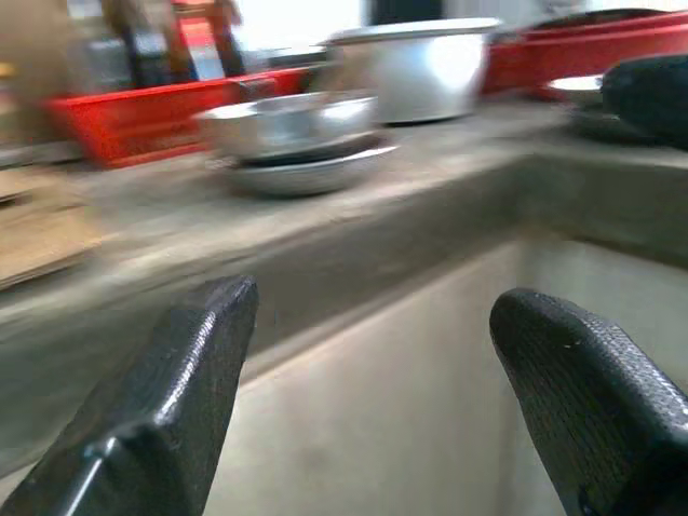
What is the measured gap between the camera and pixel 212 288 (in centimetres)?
8.9

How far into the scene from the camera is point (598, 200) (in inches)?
15.32

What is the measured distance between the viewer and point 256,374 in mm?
294

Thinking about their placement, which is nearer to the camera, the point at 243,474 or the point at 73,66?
the point at 243,474

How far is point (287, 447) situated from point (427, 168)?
252 millimetres

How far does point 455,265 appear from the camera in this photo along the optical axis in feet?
1.280

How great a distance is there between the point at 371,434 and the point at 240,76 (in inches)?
18.68

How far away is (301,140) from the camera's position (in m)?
0.320

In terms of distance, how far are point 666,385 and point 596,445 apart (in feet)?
0.043

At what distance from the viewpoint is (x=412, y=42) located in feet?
1.751

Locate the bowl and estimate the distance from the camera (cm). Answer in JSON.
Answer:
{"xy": [288, 122], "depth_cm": 31.2}

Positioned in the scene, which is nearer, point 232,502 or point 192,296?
point 192,296

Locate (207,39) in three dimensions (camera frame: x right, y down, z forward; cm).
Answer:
(-17.5, -28.1, 55.9)

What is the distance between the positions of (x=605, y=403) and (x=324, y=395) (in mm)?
293

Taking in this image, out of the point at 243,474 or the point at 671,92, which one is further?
the point at 671,92

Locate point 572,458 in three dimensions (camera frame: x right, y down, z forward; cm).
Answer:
(3.6, 3.2, 6.9)

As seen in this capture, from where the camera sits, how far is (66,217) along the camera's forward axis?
333mm

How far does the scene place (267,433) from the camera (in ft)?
1.029
